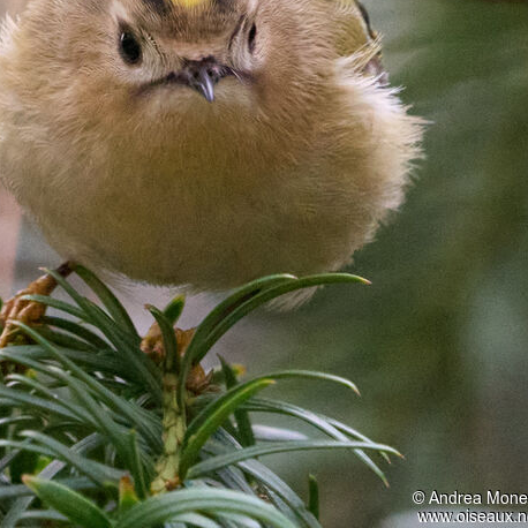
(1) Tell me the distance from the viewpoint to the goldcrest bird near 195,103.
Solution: approx. 17.9 cm
